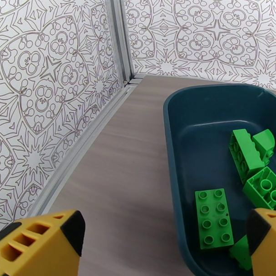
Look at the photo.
Q: Give me the fingertip distance to the green legos near [214, 218]. I need it in inches.
A: 3.7 in.
Q: Give me the fingertip distance to the teal tub near [207, 113]. I need it in inches.
A: 8.7 in.
